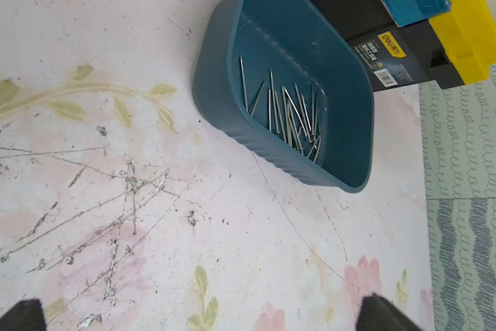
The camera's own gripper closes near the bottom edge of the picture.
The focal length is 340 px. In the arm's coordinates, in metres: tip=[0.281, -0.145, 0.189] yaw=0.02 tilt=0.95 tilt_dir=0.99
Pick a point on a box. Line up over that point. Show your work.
Box: at (215, 85)
Where the gripper would land: (41, 266)
Offset right in the picture ≈ 0.112 m
Offset up in the picture ≈ 0.132 m
Picture right, in the arm's axes = (cos(yaw), sin(yaw)) = (cos(0.02), sin(0.02)) = (1.000, 0.020)
Picture up, in the arm's axes = (-sin(yaw), cos(yaw)) = (-0.020, 1.000)
Move = offset right × picture right + offset up × picture up = 0.112 × (1.000, 0.020) + 0.132 × (-0.020, 1.000) = (0.109, 0.134) m
Goal = tip + move = (0.281, -0.145) + (0.109, 0.134) = (0.390, -0.011) m
Distance to move = √(0.109² + 0.134²) = 0.173 m
Lined up before moving (within 0.02 m)? 0.173 ≥ 0.02, so no
